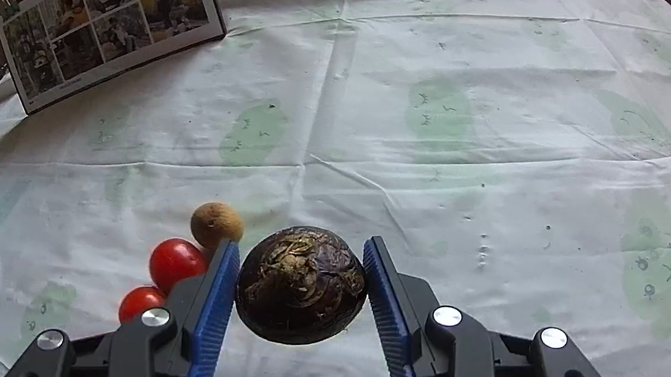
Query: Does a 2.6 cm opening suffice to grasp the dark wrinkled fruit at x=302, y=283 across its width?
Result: No.
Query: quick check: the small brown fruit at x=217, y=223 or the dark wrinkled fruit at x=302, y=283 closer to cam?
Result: The dark wrinkled fruit.
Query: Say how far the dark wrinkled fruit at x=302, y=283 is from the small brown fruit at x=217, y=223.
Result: 8.3 cm.
